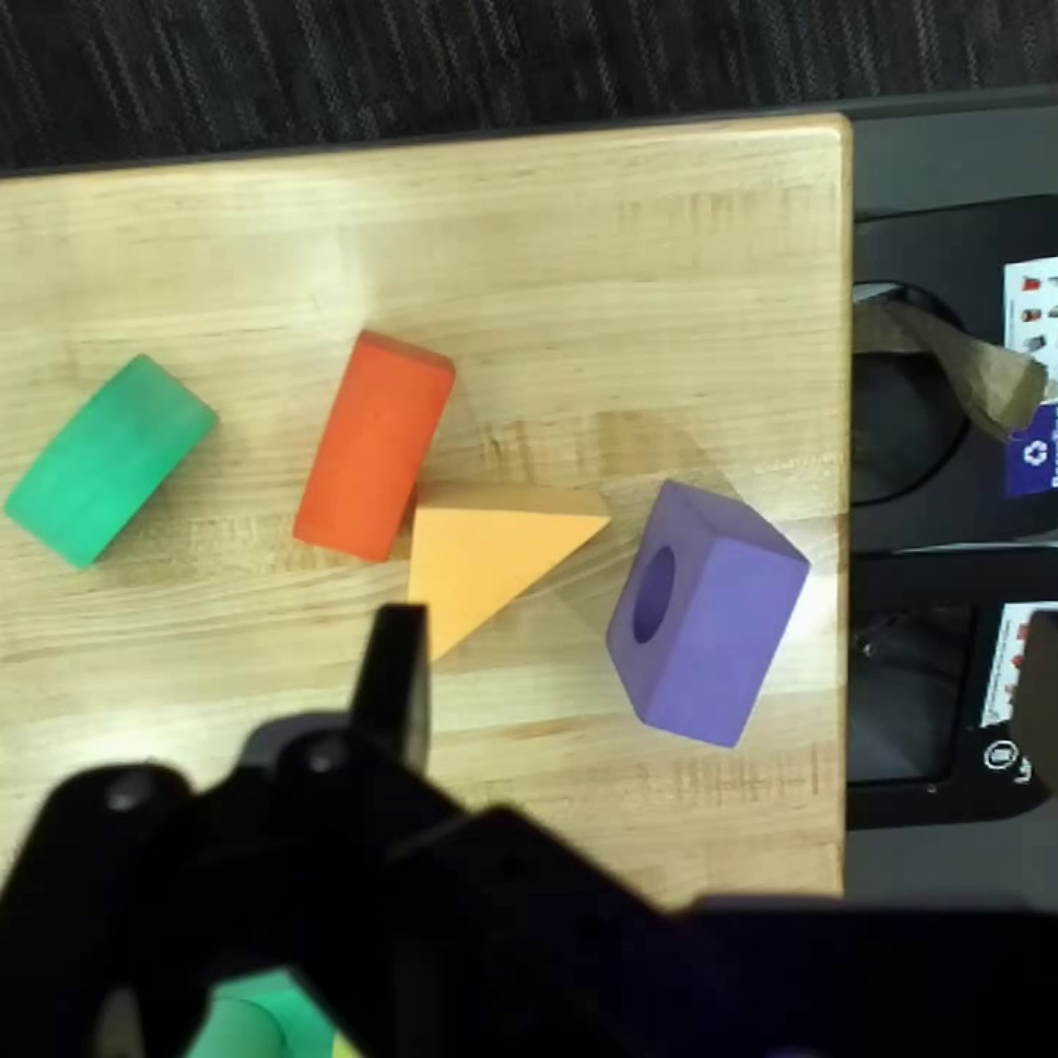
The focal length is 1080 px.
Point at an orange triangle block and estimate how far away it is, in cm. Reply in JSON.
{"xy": [498, 531], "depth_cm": 40.0}
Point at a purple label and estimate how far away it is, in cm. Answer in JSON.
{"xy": [1046, 450], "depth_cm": 95.2}
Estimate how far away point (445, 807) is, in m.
0.105
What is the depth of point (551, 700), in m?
0.465
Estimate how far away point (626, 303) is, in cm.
41.9
